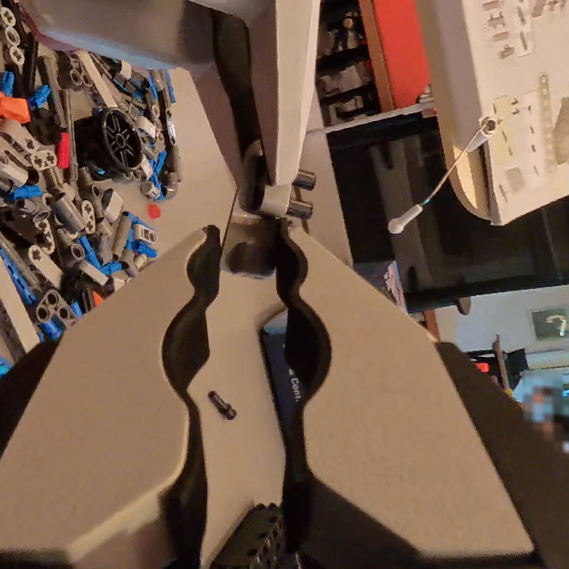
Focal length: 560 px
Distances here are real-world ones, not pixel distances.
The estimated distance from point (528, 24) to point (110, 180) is 0.315 m.
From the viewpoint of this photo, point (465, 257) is 1.445 m away.
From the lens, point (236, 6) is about 0.126 m away.
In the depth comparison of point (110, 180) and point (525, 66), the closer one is point (110, 180).
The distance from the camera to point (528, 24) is 0.406 m.
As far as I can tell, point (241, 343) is 0.382 m from the camera.
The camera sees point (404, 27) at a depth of 1.698 m.
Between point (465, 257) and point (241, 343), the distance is 1.171 m.
